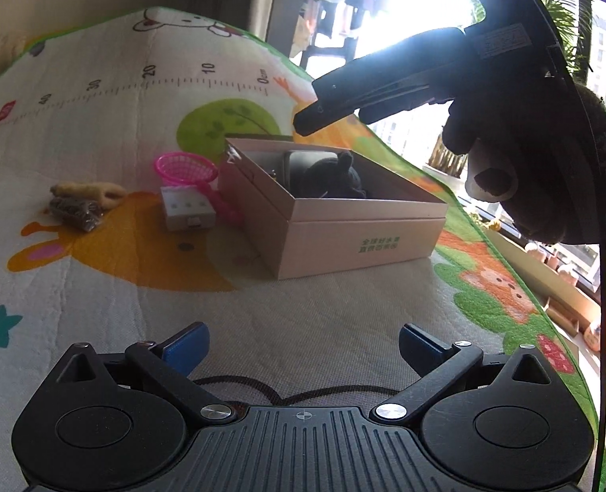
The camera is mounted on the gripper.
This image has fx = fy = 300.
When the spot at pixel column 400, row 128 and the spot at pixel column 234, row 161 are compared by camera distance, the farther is the spot at pixel column 400, row 128.
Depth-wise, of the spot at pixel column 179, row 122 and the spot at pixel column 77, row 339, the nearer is the spot at pixel column 77, row 339.
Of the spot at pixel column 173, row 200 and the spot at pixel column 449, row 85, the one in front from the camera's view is the spot at pixel column 449, row 85.
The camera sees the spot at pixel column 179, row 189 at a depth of 30 centimeters.
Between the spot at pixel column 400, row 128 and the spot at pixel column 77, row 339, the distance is 255 centimeters.
